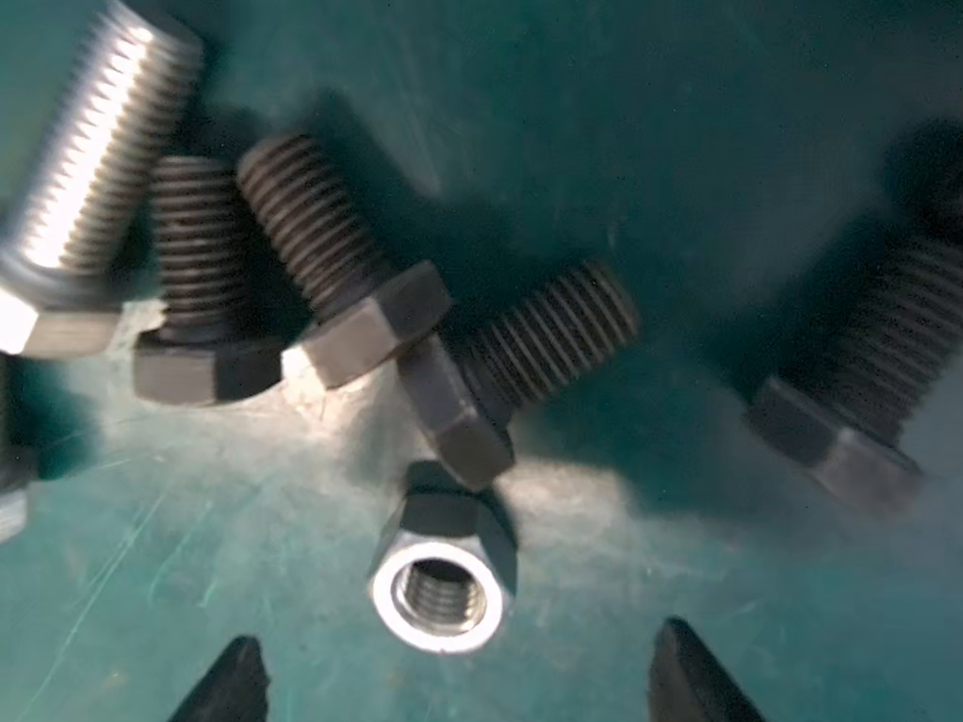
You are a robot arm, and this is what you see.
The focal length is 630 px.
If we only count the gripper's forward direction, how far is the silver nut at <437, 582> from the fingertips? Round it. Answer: 2 cm
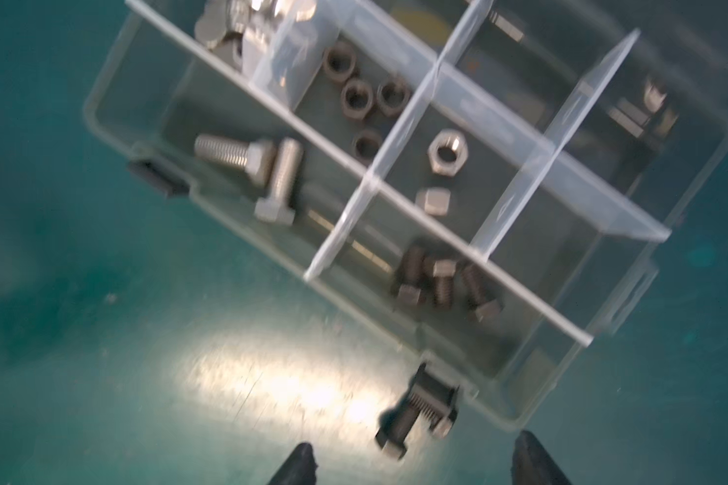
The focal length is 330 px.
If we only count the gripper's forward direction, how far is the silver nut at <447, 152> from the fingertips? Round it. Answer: 17 cm
